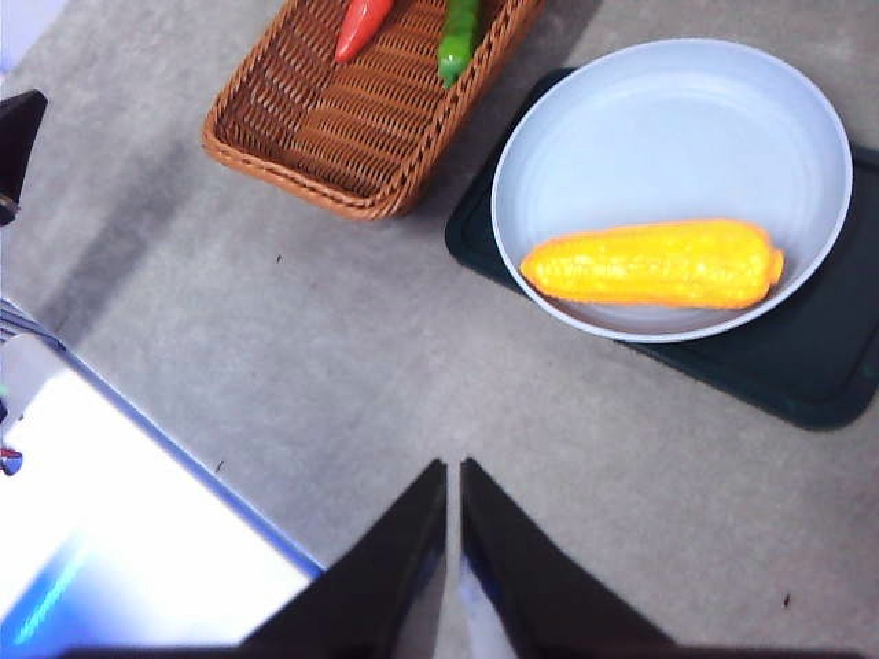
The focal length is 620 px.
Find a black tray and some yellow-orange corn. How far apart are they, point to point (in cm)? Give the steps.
Black tray: at (804, 363), depth ≈ 32.6 cm
Yellow-orange corn: at (721, 264), depth ≈ 31.4 cm
Gap across the image ≈ 7.0 cm
Depth gap = 32.6 − 31.4 = 1.2 cm
Straight-line distance = √(gap across the image² + depth gap²) = √(7.0² + 1.2²) = 7.1 cm
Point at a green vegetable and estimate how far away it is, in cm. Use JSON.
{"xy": [449, 48], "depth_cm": 42.3}
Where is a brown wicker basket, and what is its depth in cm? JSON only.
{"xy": [352, 136], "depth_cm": 47.5}
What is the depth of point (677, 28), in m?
0.432
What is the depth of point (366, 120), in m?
0.475
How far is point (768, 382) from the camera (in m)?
0.328
